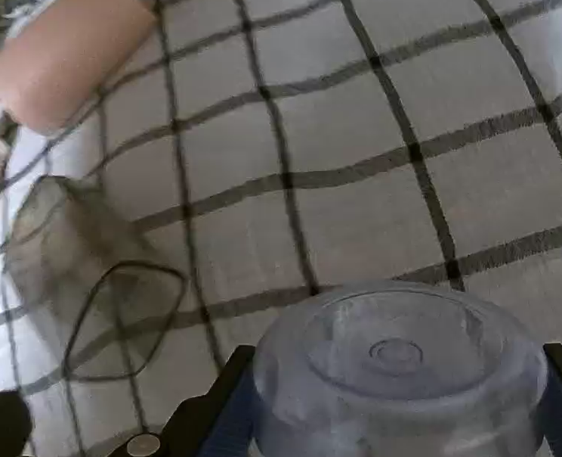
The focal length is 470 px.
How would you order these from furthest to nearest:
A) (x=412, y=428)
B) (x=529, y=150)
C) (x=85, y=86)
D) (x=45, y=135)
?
(x=45, y=135) → (x=85, y=86) → (x=529, y=150) → (x=412, y=428)

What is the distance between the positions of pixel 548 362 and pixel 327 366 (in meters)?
0.050

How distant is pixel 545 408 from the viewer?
0.083 m

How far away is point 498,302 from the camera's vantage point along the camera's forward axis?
0.529 ft

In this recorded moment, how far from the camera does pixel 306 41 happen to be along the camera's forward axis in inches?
9.07

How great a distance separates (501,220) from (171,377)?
0.560ft

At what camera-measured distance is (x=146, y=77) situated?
0.279 m

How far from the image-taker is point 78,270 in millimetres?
193

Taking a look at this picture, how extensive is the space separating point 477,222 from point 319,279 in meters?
0.070

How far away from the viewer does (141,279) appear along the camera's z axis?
0.241 m

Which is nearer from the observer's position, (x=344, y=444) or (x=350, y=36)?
(x=344, y=444)

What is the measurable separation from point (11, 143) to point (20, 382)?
190mm

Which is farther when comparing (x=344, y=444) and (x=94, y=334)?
(x=94, y=334)

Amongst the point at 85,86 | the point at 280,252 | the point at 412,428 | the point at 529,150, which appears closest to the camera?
the point at 412,428

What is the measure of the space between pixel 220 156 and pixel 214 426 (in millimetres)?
169

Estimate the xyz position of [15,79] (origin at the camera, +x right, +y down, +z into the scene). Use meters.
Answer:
(-0.174, -0.090, 0.250)

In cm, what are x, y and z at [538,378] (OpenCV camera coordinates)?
(5.4, 3.3, 8.5)

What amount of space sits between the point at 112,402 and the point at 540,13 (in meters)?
0.298

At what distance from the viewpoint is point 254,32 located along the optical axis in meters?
0.248

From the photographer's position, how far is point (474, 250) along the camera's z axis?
0.170 meters

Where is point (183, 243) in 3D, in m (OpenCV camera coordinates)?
(-0.050, 0.007, 0.234)

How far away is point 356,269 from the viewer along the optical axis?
190mm

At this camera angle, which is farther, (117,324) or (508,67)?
(117,324)
